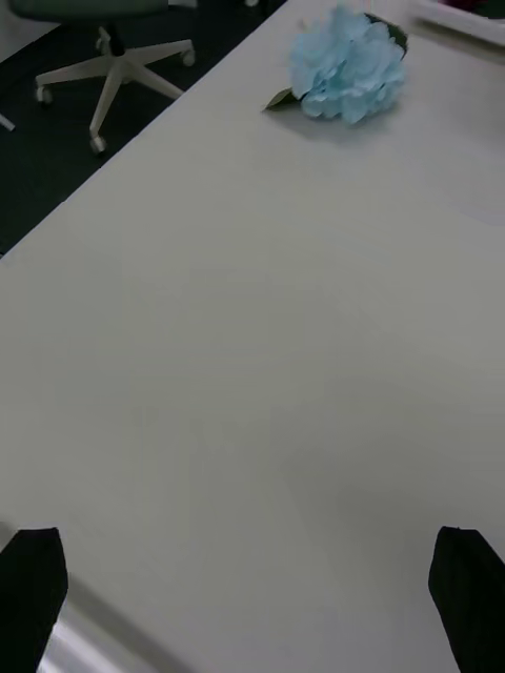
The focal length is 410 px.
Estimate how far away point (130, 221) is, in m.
0.507
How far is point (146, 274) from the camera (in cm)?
47.4
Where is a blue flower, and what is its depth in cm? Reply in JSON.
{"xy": [351, 66], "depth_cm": 53.6}
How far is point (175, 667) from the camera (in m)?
0.317
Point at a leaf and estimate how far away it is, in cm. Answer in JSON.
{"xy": [397, 34], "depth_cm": 56.1}
